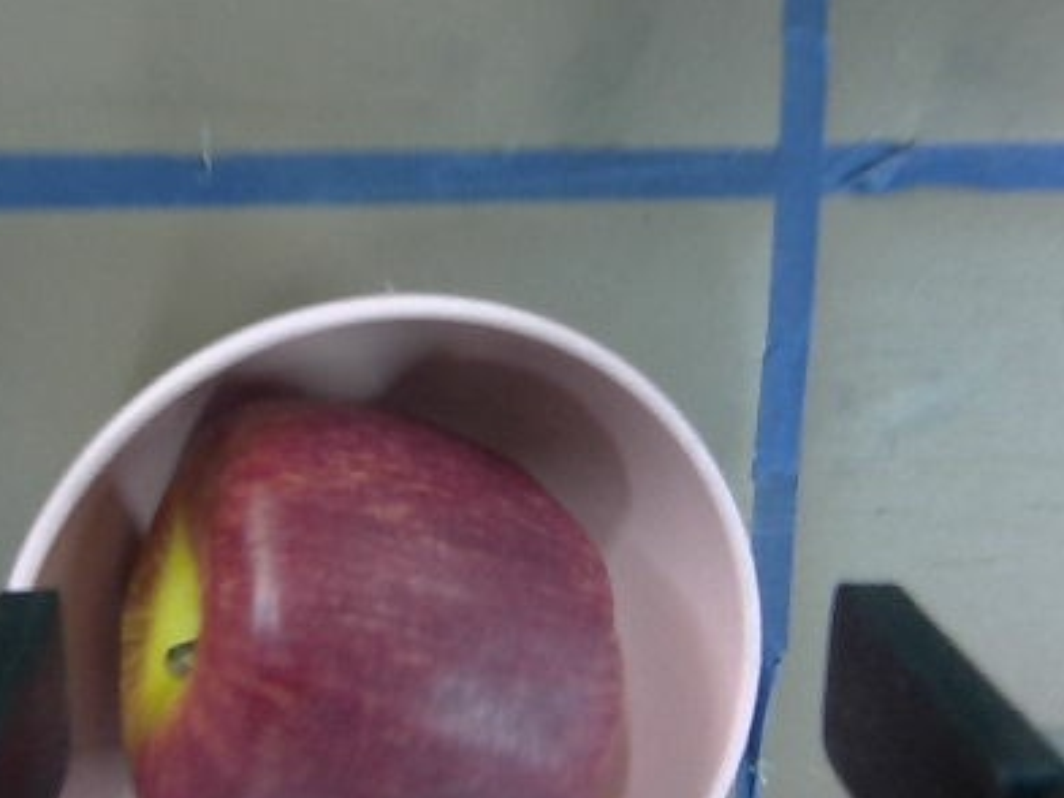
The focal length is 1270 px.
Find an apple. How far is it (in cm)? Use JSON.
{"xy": [373, 682], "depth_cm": 17.2}
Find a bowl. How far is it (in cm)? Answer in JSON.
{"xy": [500, 375], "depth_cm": 20.7}
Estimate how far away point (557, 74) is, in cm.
23.5
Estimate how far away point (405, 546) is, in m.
0.18
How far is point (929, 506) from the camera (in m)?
0.27
